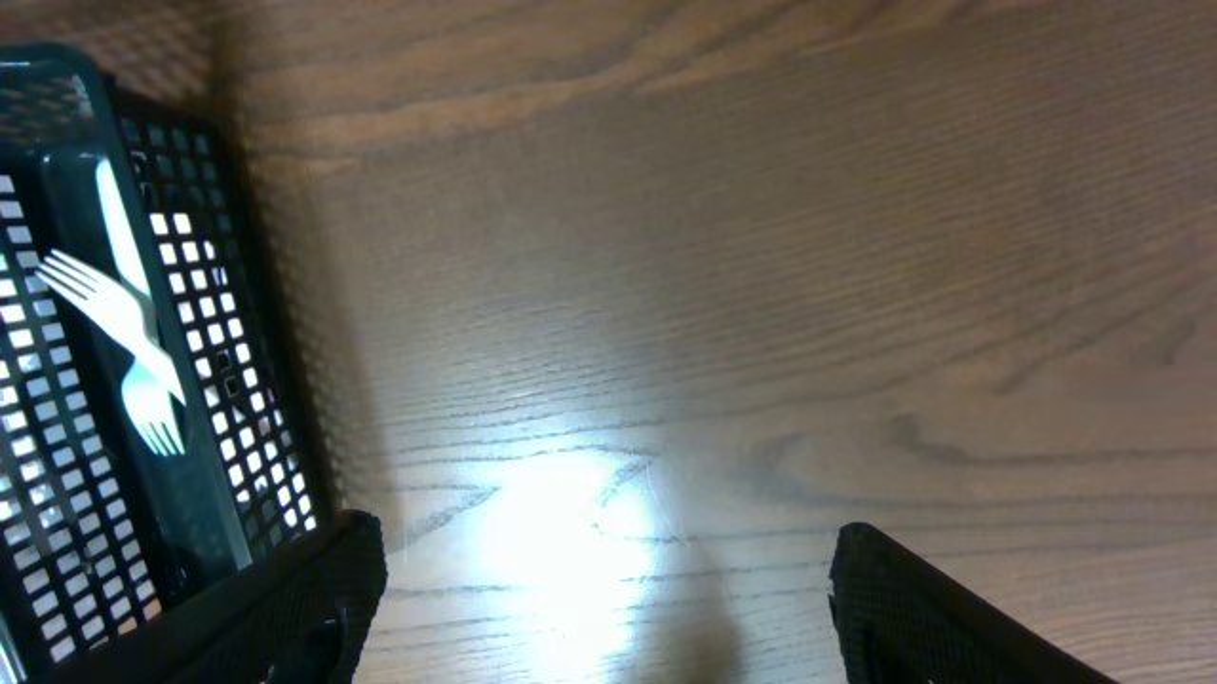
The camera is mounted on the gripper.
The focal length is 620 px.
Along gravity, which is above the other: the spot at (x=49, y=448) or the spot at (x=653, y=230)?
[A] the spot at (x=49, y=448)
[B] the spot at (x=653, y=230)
[A] the spot at (x=49, y=448)
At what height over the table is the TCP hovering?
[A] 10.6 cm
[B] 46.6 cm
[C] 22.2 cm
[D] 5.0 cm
[C] 22.2 cm
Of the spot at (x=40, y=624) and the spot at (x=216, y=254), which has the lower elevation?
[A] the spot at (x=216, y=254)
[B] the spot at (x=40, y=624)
[A] the spot at (x=216, y=254)
